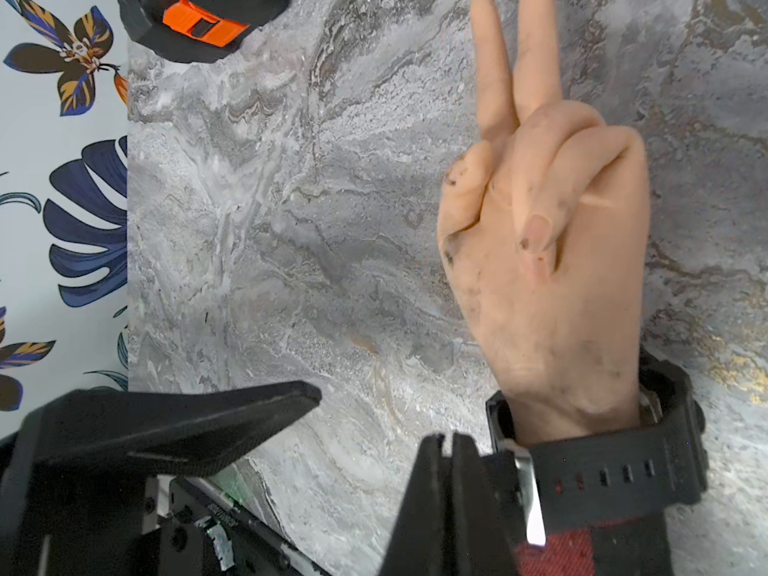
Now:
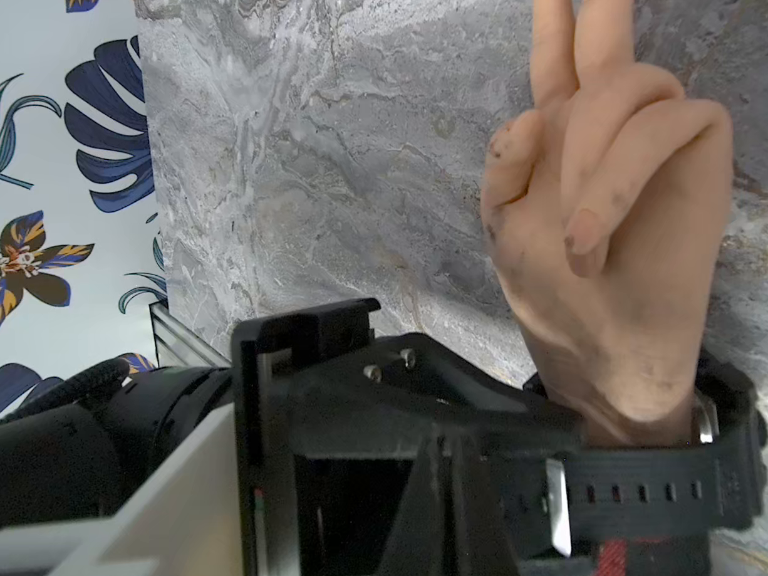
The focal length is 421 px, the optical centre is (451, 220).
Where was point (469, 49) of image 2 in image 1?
[434, 152]
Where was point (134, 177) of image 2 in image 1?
[106, 270]
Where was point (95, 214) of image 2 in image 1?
[61, 309]
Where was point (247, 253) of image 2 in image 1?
[219, 345]
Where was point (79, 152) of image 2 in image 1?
[53, 246]
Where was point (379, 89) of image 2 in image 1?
[355, 186]
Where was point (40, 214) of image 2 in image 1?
[2, 311]
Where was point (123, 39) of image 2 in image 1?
[111, 140]
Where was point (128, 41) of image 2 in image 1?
[117, 141]
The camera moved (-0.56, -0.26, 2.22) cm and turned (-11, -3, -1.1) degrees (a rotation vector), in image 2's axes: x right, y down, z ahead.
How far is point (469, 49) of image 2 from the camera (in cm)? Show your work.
In image 1: (434, 152)
Lens distortion: small, but non-square pixels can throw off triangulation
Depth by eye ≈ 21.7 cm
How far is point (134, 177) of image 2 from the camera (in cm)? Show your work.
In image 1: (106, 270)
Lens distortion: small
Corrected for the turn = (106, 270) rotated by (11, 3, 1.1) degrees = (142, 182)
Parallax in x = 142 − 134 = 8 px, too small to triangulate
Depth by eye ≈ 56.9 cm
